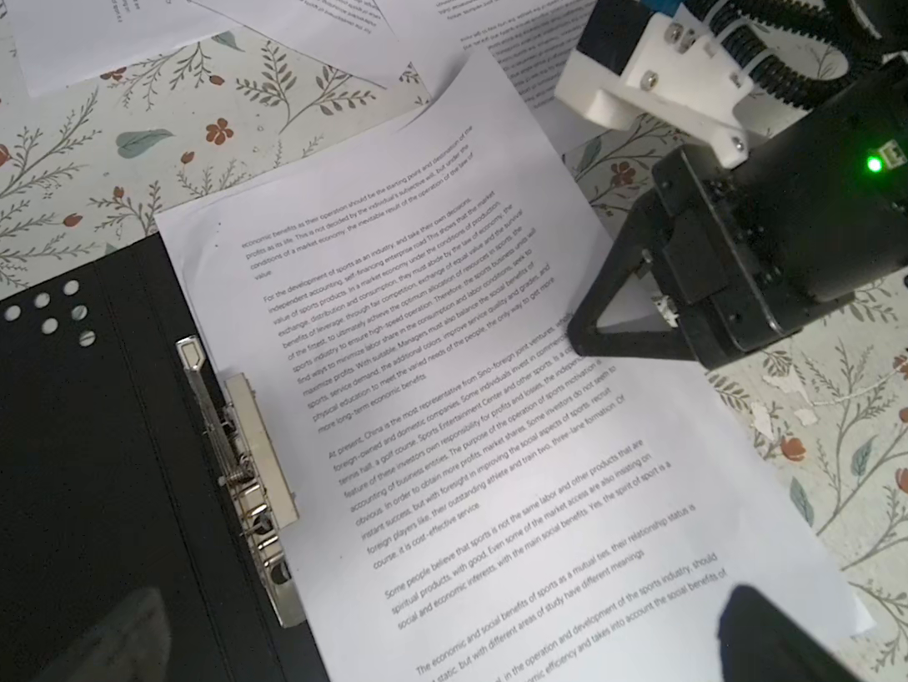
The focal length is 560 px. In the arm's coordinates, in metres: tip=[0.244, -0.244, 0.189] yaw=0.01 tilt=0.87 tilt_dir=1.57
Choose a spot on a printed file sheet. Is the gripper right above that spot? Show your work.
Printed file sheet: at (464, 406)
Going straight down, the gripper lands at: (428, 584)
Error right in the image ≈ 0.019 m
Error up in the image ≈ 0.076 m
Image right, in the arm's axes = (cos(yaw), sin(yaw)) = (cos(0.01), sin(0.01)) = (1.000, 0.010)
Image up, in the arm's axes = (-sin(yaw), cos(yaw)) = (-0.010, 1.000)
Move = error right * image right + error up * image up = 0.019 * (1.000, 0.010) + 0.076 * (-0.010, 1.000) = (0.018, 0.076) m
Goal = tip + move = (0.244, -0.244) + (0.018, 0.076) = (0.262, -0.168) m
Length of the move = sqrt(0.018^2 + 0.076^2) = 0.078 m
Lined up (within 0.02 m)? 0.078 >= 0.02, so no
